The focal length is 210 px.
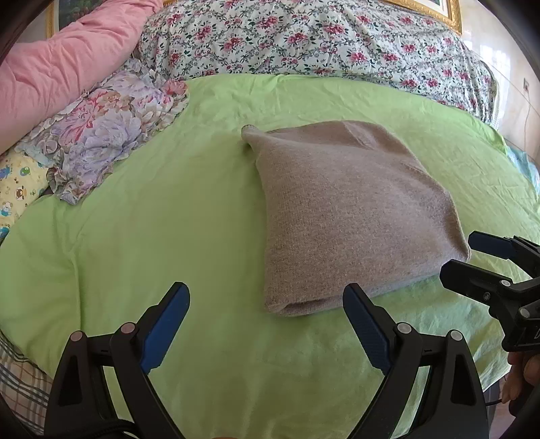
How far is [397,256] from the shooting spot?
0.144 meters

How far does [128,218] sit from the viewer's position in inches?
9.75

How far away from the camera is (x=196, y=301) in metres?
0.171

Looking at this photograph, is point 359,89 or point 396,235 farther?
point 359,89

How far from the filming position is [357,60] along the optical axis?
385mm

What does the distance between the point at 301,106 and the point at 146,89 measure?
1.397ft

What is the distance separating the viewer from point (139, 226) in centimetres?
23.7

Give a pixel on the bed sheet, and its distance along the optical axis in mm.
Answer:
(142, 215), 250 mm

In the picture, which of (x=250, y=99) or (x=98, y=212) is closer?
(x=98, y=212)

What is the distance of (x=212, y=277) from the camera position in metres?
0.187

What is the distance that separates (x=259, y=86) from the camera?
18.29 inches

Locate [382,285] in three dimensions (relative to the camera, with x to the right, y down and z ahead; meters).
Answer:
(0.092, 0.046, 0.141)

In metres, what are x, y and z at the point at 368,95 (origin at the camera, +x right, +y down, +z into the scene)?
(0.284, -0.361, 0.439)

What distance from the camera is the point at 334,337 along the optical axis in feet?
0.468

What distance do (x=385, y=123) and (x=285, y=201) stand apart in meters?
0.452

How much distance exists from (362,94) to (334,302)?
0.554 meters

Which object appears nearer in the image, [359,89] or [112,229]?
[112,229]

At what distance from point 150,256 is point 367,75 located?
65.1 cm
